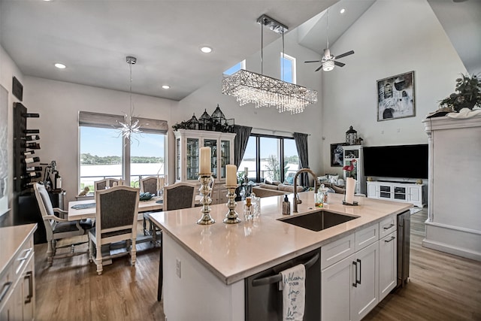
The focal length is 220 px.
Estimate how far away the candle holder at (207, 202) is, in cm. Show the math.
Edges: (206, 174), (205, 225)
Real size ≈ 36.8 cm
Size in the image = √((206 − 205)² + (225 − 174)²) = 51 px
Distance from the camera = focal length × real size ÷ size in the image = 220 × 36.8 ÷ 51 = 158.7 cm
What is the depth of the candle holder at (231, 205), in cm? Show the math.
Edges: (232, 186), (232, 223)
Real size ≈ 27.6 cm
Size in the image = 223 − 186 = 37 px
Distance from the camera = focal length × real size ÷ size in the image = 220 × 27.6 ÷ 37 = 164.1 cm
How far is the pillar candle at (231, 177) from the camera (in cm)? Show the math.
Edges: (230, 164), (231, 187)
Real size ≈ 16.4 cm
Size in the image = √((231 − 230)² + (187 − 164)²) = 23 px
Distance from the camera = focal length × real size ÷ size in the image = 220 × 16.4 ÷ 23 = 156.9 cm
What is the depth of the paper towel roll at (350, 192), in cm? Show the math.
Edges: (351, 177), (349, 204)
Real size ≈ 27.8 cm
Size in the image = √((351 − 349)² + (204 − 177)²) = 27 px
Distance from the camera = focal length × real size ÷ size in the image = 220 × 27.8 ÷ 27 = 226.5 cm
